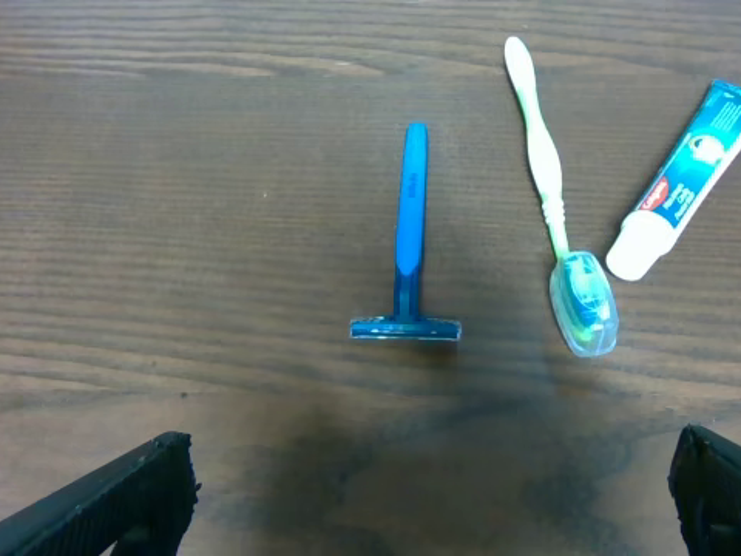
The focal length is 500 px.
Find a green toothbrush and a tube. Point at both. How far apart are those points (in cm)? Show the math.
Green toothbrush: pixel (581, 294), depth ≈ 18.4 cm
Tube: pixel (735, 110), depth ≈ 24.0 cm
Gap across the image ≈ 12.7 cm
Depth gap = 24.0 - 18.4 = 5.6 cm
Straight-line distance = √(gap across the image² + depth gap²) = √(12.7² + 5.6²) = 13.9 cm
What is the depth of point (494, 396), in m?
0.187
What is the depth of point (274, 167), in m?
0.245
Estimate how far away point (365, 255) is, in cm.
21.9
